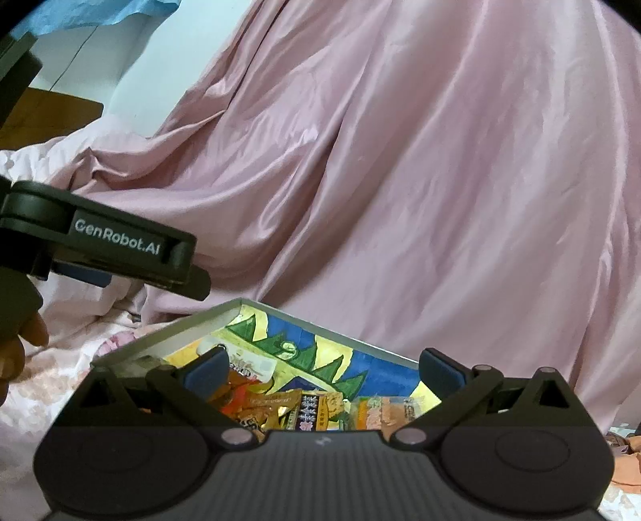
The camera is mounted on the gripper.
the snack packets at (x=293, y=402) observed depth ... 23.2 centimeters.
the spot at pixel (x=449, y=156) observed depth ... 44.0 centimeters.
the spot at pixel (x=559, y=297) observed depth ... 37.4 centimeters.
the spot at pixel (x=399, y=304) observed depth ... 46.3 centimeters.
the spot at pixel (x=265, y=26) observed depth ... 38.7 centimeters.
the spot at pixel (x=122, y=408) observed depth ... 5.6 centimeters.
